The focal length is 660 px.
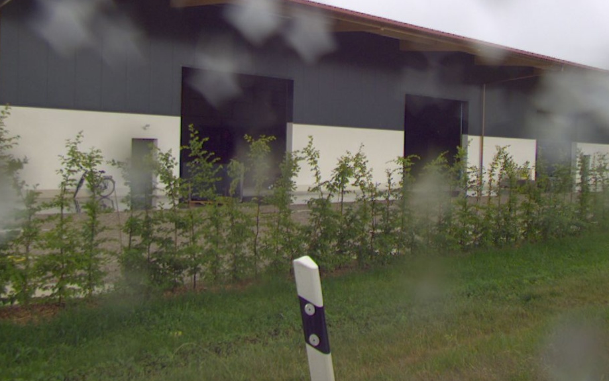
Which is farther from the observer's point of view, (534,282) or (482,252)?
(482,252)

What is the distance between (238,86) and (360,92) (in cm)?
2347

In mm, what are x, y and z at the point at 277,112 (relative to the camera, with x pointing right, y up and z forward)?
(-2343, 6636, 57630)

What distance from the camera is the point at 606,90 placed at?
5097 cm

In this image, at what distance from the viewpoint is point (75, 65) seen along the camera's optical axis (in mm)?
23245

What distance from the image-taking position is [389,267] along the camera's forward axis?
32.5 feet

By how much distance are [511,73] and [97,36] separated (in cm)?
2800

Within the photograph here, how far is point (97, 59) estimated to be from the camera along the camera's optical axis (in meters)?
23.8

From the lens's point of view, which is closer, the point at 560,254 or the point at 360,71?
the point at 560,254

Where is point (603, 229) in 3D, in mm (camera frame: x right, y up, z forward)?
(6653, -832, 14841)

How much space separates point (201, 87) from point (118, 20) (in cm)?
2826

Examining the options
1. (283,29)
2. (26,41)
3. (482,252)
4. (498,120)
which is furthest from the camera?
(498,120)

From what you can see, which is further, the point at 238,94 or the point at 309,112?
the point at 238,94

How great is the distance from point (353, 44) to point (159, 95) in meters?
11.2

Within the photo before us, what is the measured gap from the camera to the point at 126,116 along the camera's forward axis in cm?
2470

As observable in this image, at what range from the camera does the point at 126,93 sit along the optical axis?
2466cm

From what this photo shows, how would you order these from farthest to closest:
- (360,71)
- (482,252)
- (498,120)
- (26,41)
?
(498,120) → (360,71) → (26,41) → (482,252)

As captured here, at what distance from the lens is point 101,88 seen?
23977 millimetres

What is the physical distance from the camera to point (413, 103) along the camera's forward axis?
69679mm

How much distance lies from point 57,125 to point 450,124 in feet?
189

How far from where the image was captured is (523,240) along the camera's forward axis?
13.1 meters

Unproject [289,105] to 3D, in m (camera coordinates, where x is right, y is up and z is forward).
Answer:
(-0.68, 3.80, 30.37)

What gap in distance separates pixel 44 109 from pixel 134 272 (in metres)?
17.0
